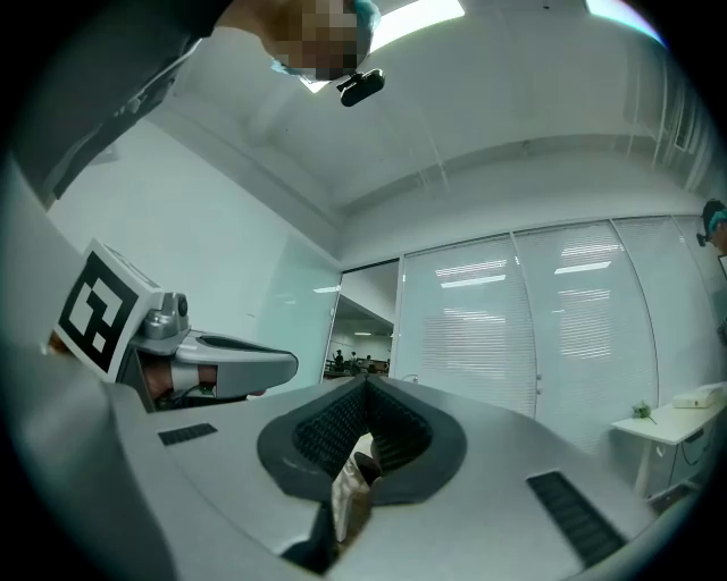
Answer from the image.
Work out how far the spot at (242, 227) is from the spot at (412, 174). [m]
2.045 m
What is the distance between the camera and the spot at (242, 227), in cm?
139.5 cm
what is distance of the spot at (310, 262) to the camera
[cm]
198.2 cm
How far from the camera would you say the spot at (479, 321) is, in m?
1.136 m
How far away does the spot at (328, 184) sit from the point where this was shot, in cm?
229.5 cm
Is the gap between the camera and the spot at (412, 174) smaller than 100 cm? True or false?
False
